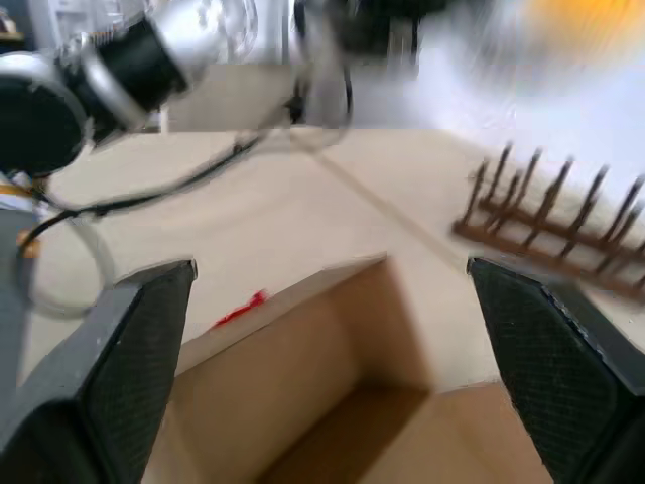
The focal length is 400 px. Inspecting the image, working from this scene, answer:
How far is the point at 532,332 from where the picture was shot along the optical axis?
74 millimetres

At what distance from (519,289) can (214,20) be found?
10.14 inches

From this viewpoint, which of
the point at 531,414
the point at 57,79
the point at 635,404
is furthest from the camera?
the point at 57,79

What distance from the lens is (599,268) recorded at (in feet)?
1.402

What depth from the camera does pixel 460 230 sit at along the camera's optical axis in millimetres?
497

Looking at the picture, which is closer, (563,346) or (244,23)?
(563,346)

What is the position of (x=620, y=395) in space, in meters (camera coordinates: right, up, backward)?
(0.043, -0.022, -0.056)

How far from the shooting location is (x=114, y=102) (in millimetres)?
252

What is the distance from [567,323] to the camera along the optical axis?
0.066 m

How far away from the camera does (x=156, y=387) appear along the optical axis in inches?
2.99

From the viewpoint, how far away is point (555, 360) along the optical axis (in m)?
0.068

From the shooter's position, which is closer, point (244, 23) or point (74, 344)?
point (74, 344)

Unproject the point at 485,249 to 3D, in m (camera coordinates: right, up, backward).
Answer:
(0.203, -0.010, -0.478)

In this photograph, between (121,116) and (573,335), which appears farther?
(121,116)

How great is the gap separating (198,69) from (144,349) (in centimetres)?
24.5

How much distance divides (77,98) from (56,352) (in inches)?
9.38

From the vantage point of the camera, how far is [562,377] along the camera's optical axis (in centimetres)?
6.6

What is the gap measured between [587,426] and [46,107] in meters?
0.288

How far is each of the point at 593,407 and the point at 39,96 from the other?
11.36 inches

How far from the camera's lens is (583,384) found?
6.2 cm

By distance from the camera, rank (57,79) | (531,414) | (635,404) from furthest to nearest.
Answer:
(57,79) > (531,414) > (635,404)

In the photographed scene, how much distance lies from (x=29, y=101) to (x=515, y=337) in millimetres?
276

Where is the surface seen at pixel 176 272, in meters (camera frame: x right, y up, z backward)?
(-0.033, -0.007, -0.092)
